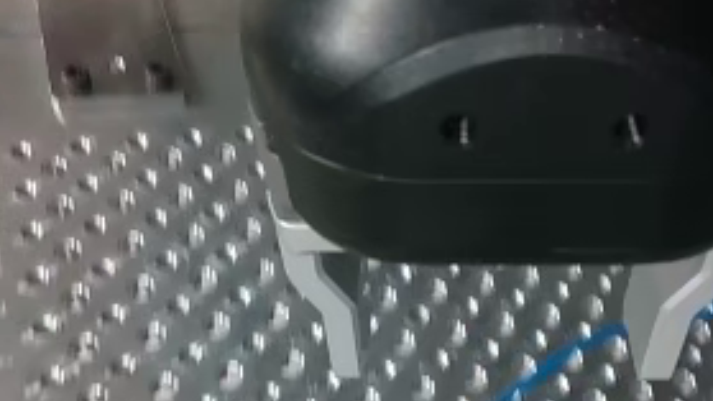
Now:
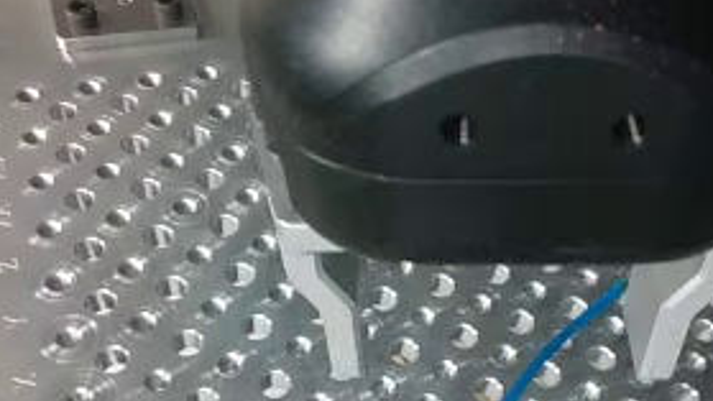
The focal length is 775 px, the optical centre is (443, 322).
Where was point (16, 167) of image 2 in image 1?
[7, 216]
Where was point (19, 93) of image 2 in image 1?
[13, 147]
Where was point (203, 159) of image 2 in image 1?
[185, 217]
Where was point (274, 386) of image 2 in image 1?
out of view
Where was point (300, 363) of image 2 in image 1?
out of view
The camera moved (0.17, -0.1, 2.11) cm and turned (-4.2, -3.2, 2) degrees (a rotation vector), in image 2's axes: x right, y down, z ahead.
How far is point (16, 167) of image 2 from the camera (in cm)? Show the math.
Same point in image 1: (7, 216)
Lens distortion: small
Corrected for the turn = (7, 216) rotated by (4.2, 3.2, -2) degrees = (53, 176)
Disparity in x = 53 - 16 = 37 px
Pixels from centre = 53 - 443 = -390 px
Depth = (focal length * move right - pixels from centre * move ahead) / disparity = (775 * 0.17 - (-390) * 2.11) / 37 = (131.75 - (-822.9)) / 37 = 954.65 / 37 = 25.8 cm
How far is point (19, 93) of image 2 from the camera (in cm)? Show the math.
Same point in image 1: (13, 147)
Lens distortion: small
Corrected for the turn = (13, 147) rotated by (4.2, 3.2, -2) degrees = (54, 107)
Disparity in x = 54 - 19 = 35 px
Pixels from centre = 54 - 443 = -389 px
Depth = (focal length * move right - pixels from centre * move ahead) / disparity = (775 * 0.17 - (-389) * 2.11) / 35 = (131.75 - (-820.79)) / 35 = 952.54 / 35 = 27.2 cm
